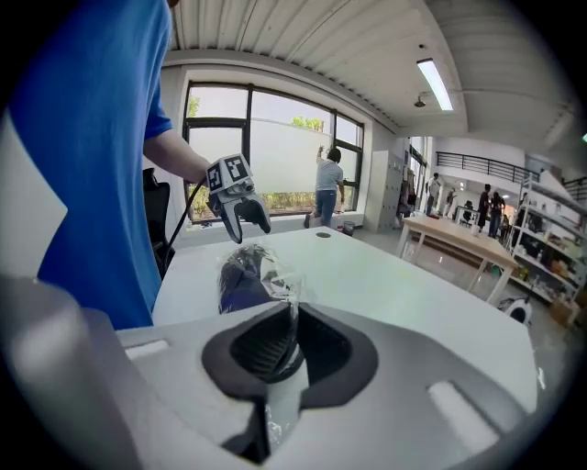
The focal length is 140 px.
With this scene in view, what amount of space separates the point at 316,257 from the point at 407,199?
4.562 meters

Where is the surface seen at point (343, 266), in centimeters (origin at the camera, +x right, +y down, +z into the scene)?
(12.9, 8.8, 35.1)

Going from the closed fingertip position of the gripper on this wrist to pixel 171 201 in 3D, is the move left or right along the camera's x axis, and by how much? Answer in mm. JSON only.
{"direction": "left", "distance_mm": 1565}

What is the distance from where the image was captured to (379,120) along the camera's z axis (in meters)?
2.312

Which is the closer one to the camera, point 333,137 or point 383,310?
point 383,310

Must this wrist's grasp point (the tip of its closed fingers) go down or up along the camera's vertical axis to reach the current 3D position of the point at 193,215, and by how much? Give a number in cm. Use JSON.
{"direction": "up", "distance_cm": 33.8}

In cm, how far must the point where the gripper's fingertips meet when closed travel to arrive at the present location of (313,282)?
20.0

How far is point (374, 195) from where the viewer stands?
9.208ft

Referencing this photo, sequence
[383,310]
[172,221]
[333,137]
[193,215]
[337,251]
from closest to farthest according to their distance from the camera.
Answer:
1. [383,310]
2. [337,251]
3. [172,221]
4. [193,215]
5. [333,137]

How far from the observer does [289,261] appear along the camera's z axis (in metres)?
0.369

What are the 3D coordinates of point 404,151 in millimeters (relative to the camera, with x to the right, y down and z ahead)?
(3408, -2560, 3228)

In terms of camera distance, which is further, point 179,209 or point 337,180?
point 337,180

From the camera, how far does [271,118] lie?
6.076ft

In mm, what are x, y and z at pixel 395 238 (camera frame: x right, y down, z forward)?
(2250, 104, 2689)

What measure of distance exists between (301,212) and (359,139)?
89.78 inches

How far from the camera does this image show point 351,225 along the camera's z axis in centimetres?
265.4

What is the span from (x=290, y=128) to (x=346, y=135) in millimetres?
1367

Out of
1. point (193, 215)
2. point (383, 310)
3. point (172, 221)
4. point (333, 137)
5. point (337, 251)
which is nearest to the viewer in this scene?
point (383, 310)

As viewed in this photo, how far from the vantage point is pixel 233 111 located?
61.87 inches

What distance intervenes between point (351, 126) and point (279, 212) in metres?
2.581

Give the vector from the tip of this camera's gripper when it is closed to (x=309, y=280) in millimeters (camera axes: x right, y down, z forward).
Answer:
(39, 51, 191)

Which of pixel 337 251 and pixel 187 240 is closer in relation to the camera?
pixel 337 251

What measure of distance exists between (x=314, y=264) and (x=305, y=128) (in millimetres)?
2668

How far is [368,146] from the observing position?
103.46 inches

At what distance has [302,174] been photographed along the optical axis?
244.1 centimetres

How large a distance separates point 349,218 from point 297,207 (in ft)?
3.894

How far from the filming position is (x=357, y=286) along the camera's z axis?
0.276 meters
